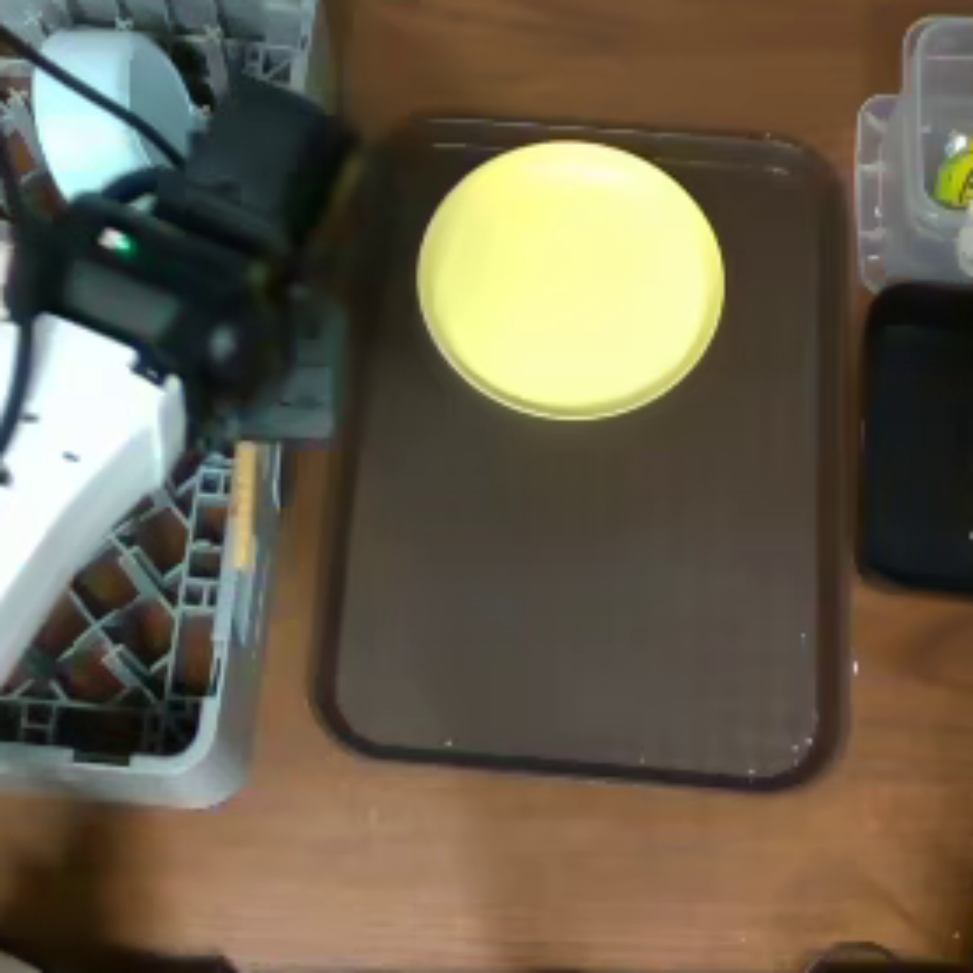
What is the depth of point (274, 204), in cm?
59.1
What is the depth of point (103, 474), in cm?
49.6
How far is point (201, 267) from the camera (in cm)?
52.3
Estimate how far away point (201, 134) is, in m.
0.58
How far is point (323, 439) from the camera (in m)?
0.70
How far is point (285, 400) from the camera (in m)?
0.70
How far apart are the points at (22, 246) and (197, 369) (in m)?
0.07
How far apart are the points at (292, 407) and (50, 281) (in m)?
0.20
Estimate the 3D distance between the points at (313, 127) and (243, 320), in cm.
10.6
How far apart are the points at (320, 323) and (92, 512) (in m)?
0.22
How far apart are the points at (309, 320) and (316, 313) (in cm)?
0.4
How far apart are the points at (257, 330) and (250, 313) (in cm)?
1.8
